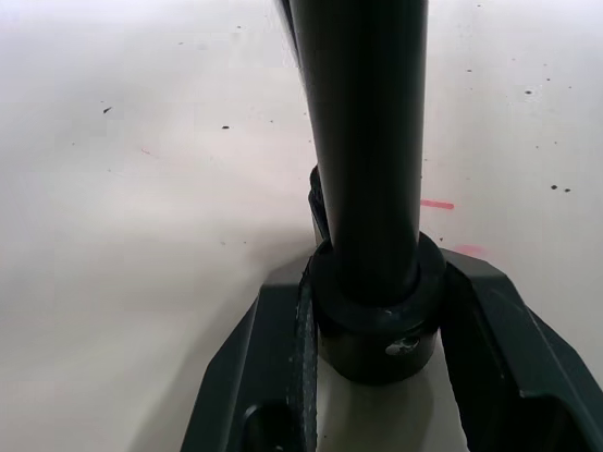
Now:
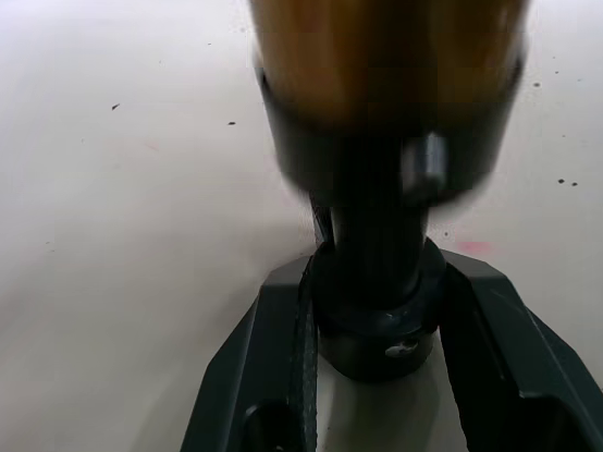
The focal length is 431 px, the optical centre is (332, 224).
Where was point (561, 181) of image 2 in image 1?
[554, 187]
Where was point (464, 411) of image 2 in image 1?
on the gripper
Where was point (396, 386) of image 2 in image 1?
[395, 391]
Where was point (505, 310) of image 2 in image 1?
on the gripper
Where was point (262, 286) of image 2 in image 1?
on the gripper
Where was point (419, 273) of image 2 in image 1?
on the gripper
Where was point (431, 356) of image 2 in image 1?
[429, 362]
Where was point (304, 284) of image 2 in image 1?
on the gripper
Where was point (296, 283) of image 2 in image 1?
on the gripper
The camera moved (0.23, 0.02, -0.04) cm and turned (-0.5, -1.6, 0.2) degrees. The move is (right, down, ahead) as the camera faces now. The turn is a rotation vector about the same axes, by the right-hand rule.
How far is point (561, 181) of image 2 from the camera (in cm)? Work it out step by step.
Match in image 1: (554, 187)
Lens distortion: small
Without the rotation = (554, 187) rotated by (0.5, 1.6, -0.2) degrees = (570, 182)
Shift in x = 570 - 561 = 9 px, too small to triangulate
Depth by eye ~ 13.3 cm
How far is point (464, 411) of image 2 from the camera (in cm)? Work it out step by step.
Match in image 1: it moves with the camera, so can't triangulate
Depth by eye ~ 7.5 cm
